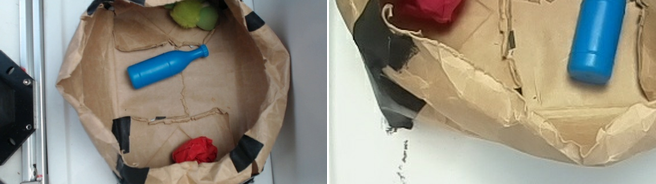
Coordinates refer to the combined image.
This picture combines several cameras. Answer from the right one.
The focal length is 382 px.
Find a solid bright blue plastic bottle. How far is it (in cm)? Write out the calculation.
Position in the image: (600, 27)
Edges: (580, 7), (622, 16)
Size in pixels = sqrt((622 - 580)**2 + (16 - 7)**2) = 43 px
True size ~ 3.2 cm
Depth = focal length * true size / size in pixels = 382 * 3.2 / 43 = 28.4 cm
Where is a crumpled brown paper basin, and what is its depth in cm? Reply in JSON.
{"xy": [551, 138], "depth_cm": 17.3}
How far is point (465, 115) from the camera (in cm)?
19.0
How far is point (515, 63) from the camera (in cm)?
29.3
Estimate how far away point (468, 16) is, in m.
0.297
